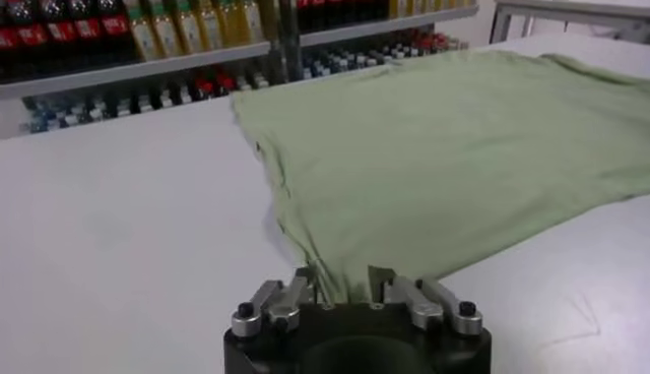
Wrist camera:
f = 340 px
The distance between the lens and the spot at pixel x=419, y=324 is 6.4 inches.
The picture puts the spot at pixel x=75, y=27 at a depth of 39.2 inches.
The depth of the spot at pixel x=402, y=34 is 64.0 inches.
